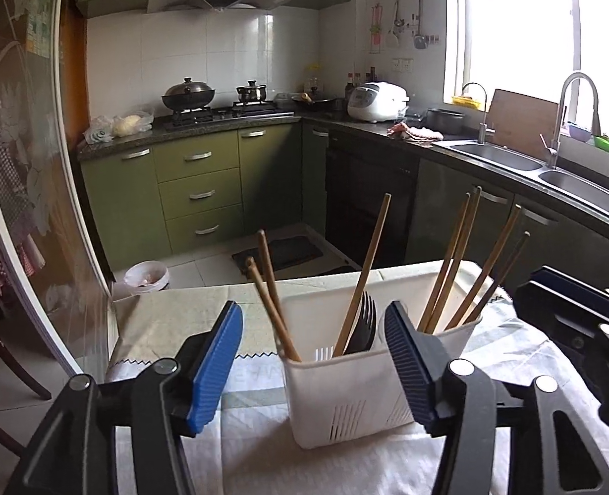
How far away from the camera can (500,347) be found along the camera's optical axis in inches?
13.42

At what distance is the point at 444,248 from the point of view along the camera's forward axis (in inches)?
42.40

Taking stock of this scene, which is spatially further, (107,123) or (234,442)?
(107,123)

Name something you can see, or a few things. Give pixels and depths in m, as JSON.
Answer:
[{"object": "pale cloth", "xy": [315, 493], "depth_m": 0.210}, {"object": "dark mat", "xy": [286, 253], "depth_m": 1.866}, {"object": "small white bin", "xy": [147, 276], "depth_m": 1.451}, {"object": "black fork", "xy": [365, 322], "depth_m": 0.222}, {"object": "wok", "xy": [188, 95], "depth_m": 1.461}, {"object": "white utensil caddy", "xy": [355, 399], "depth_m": 0.201}]

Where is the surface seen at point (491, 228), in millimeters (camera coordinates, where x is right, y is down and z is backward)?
(609, -57, -858)

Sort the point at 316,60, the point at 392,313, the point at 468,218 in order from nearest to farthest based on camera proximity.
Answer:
the point at 392,313, the point at 468,218, the point at 316,60

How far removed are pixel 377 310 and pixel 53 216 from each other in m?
1.16

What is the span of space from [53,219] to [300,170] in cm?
142.5

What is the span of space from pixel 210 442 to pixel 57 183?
3.963 feet

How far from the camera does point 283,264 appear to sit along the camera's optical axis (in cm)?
177.3

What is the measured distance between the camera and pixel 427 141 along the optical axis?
43.15 inches

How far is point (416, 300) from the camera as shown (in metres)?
0.24

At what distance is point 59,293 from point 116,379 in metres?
0.72

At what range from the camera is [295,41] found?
194.2 cm

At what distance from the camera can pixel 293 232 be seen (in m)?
2.05

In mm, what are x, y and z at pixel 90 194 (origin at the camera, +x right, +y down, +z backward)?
(-1114, -260, -1283)

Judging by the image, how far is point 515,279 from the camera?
0.81m

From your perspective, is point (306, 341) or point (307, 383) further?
point (306, 341)
